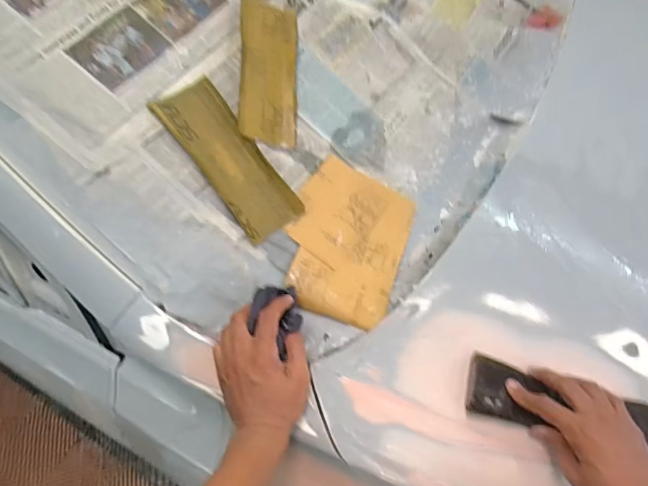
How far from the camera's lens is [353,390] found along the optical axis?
1.734 ft

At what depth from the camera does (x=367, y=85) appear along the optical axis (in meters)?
0.71

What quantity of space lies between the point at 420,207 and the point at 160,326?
40.7 centimetres

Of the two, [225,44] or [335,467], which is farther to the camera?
[225,44]

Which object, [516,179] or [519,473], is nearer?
[519,473]

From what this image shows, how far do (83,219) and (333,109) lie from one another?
1.230ft

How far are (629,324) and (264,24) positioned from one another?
2.182ft

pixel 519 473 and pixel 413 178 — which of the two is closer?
pixel 519 473

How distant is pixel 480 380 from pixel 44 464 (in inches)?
57.86

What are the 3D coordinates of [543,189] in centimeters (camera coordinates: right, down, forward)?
(33.8, -8.2, 65.8)

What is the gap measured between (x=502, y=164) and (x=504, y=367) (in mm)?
331

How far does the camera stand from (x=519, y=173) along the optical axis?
26.86 inches

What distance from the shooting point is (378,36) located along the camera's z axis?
0.72 metres

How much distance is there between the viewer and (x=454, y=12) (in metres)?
0.81

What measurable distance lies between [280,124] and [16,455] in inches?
56.76

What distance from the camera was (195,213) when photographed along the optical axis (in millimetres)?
577

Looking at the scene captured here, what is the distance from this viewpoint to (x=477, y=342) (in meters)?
0.55

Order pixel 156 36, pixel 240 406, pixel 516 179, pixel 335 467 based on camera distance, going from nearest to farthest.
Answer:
pixel 240 406 → pixel 335 467 → pixel 156 36 → pixel 516 179

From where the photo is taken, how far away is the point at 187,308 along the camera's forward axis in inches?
22.21

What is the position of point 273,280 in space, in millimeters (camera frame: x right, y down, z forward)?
(-66, 51, 591)

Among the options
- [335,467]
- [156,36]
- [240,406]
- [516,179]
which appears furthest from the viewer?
[516,179]

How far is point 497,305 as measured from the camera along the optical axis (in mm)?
582

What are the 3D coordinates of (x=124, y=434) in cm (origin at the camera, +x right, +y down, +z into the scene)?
(-30.1, 29.0, 68.2)
